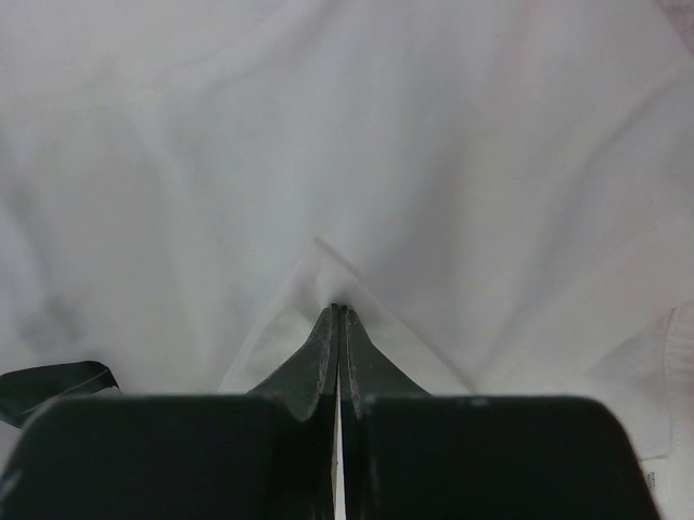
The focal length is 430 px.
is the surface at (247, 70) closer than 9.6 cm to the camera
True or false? False
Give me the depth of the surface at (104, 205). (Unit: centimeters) 15.9 cm
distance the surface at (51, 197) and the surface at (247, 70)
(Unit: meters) 0.094 m
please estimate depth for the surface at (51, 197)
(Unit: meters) 0.162 m
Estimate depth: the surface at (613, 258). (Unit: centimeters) 13.0 cm
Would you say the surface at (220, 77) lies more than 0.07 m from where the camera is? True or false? True
